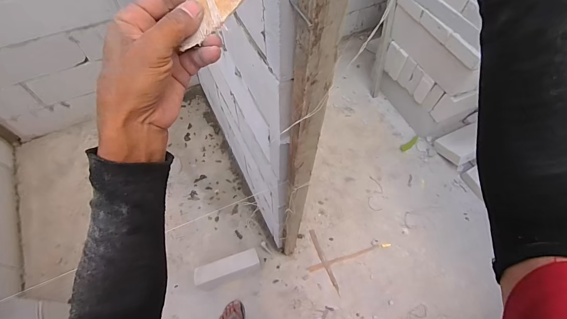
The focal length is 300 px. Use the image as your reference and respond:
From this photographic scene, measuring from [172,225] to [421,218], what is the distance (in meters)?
1.30

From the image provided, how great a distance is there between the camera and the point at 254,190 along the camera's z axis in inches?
58.63

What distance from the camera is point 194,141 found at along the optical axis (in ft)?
5.88

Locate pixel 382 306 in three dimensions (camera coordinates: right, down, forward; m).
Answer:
(0.455, 0.681, 1.392)

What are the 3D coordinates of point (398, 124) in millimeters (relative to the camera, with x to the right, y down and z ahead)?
(770, -235, 2015)

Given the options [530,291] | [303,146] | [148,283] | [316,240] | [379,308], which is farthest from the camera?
[316,240]

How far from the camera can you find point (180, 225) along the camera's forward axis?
59.28 inches

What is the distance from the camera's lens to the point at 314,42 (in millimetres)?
408

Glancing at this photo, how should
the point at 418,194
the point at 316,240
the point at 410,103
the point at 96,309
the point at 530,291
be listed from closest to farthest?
1. the point at 530,291
2. the point at 96,309
3. the point at 316,240
4. the point at 418,194
5. the point at 410,103

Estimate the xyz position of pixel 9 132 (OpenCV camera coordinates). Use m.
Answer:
(-1.479, -0.146, 1.628)

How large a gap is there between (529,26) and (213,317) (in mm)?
1489

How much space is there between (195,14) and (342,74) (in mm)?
2033

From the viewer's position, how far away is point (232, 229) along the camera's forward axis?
1570 millimetres

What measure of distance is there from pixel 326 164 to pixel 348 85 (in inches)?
27.15

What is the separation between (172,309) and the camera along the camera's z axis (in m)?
1.35

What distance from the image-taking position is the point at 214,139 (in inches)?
71.17

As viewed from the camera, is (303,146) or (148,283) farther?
(303,146)

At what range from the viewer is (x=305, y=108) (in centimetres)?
52.6

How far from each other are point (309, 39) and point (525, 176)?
28.9 cm

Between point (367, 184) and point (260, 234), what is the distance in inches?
26.42

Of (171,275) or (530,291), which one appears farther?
(171,275)

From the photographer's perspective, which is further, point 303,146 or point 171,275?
point 171,275

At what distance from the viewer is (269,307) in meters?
1.39
